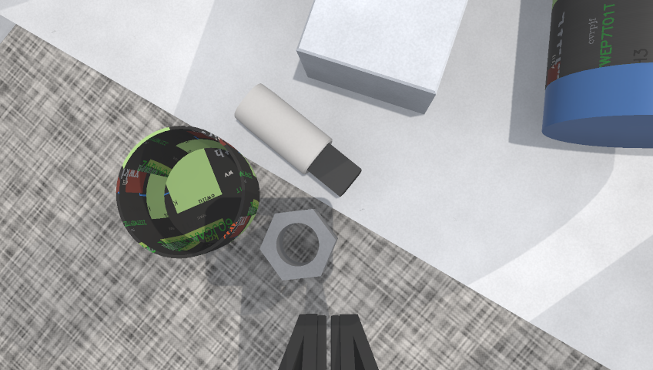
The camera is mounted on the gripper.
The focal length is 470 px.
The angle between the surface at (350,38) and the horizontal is 0°.
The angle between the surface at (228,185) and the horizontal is 0°.
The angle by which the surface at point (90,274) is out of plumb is 90°.
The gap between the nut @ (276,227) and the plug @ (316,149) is 1 cm.
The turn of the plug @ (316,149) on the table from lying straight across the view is 39°.
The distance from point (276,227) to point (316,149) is 3 cm.
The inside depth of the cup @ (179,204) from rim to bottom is 3 cm.
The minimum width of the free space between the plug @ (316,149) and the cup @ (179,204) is 1 cm.
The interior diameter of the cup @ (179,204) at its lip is 4 cm.
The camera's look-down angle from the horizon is 84°.
